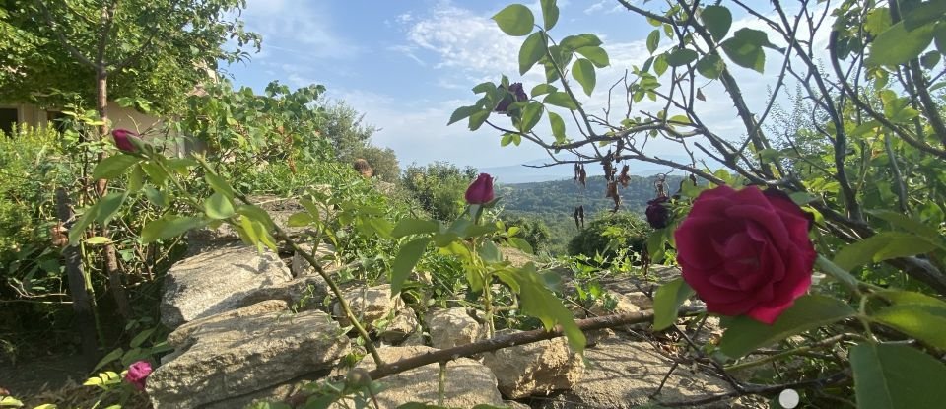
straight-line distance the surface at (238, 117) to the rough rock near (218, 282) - 2.8 feet.
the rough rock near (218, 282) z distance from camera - 6.4 feet.
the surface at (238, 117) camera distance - 8.4 feet.
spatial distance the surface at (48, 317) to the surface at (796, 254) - 8.9 feet.
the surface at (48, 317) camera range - 8.0 feet.
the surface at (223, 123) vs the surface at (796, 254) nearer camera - The surface at (796, 254).
